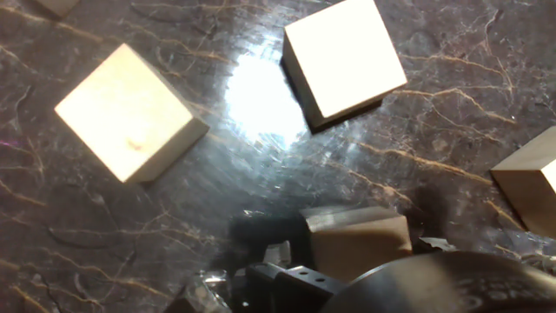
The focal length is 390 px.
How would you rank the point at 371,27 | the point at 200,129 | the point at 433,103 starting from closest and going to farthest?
1. the point at 371,27
2. the point at 200,129
3. the point at 433,103

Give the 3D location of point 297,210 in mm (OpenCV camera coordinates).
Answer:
(9, 32, 246)

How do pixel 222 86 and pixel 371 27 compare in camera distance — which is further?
pixel 222 86

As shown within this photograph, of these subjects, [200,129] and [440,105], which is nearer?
[200,129]

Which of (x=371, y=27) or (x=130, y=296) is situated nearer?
(x=371, y=27)

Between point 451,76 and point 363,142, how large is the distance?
69mm

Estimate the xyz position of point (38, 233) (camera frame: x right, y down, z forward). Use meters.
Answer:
(-0.149, 0.045, 0.240)

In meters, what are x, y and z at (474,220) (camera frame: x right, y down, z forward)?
(0.121, 0.039, 0.250)

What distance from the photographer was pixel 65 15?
24.2 centimetres

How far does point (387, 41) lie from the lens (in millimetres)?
201

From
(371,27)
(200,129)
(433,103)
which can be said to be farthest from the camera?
(433,103)

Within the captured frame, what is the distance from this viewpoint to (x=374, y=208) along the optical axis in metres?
0.239

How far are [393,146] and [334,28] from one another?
0.087m

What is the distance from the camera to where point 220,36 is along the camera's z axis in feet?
0.807

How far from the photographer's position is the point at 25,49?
0.242m

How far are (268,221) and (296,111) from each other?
0.232ft

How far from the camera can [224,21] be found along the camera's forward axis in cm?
24.6

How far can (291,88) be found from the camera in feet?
0.811

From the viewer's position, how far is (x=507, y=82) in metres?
0.252

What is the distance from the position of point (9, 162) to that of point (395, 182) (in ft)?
0.783

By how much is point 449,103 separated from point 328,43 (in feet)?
0.325

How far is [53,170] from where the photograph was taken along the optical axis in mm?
241

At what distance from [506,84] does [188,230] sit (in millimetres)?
221
